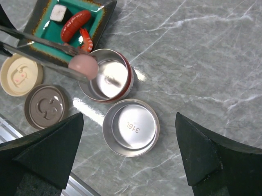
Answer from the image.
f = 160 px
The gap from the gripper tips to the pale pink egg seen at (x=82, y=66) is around 0.156 m.
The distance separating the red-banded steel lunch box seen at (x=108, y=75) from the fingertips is 0.247 m.
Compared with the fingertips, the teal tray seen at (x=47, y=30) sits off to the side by 0.225 m to the left.
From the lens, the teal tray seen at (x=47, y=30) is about 0.419 m away.
